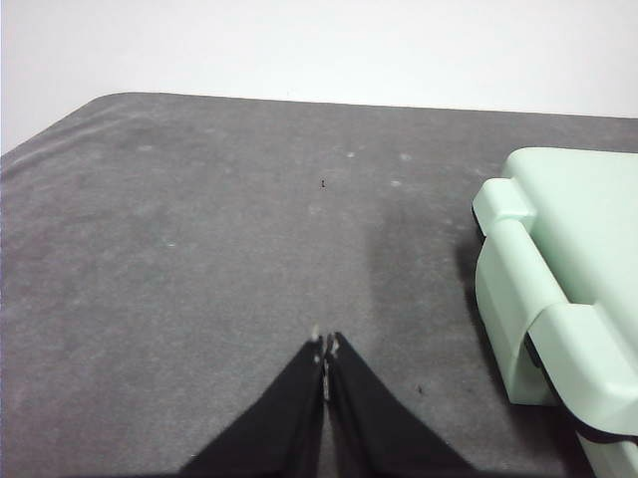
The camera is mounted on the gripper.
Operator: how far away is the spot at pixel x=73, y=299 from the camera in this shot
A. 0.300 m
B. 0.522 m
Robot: A
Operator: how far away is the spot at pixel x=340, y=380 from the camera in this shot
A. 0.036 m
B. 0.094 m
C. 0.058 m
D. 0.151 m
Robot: B
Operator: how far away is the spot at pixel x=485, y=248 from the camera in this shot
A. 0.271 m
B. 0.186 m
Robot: A
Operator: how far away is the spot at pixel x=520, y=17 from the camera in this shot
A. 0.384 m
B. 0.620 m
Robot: B
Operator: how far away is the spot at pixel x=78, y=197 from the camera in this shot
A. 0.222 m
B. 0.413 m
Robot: B
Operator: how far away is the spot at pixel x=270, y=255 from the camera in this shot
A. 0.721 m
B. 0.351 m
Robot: B
